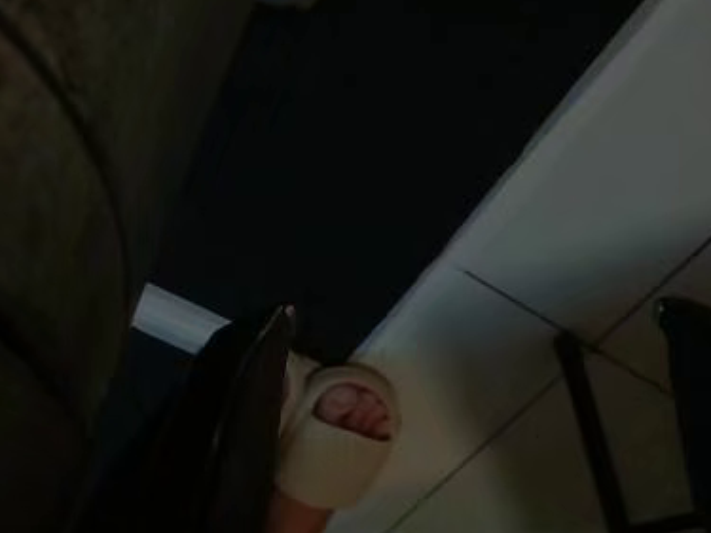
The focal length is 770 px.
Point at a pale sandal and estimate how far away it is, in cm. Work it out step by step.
Location: (330, 463)
Endpoints: (305, 503), (371, 370)
Size in the image = sqrt((371 - 305)^2 + (503 - 370)^2) = 148 px
Real size: about 13.4 cm
Depth = focal length * real size / size in the image = 770 * 13.4 / 148 = 69.7 cm
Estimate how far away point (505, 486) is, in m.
0.764
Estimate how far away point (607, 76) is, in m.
0.534
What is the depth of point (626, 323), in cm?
65.9
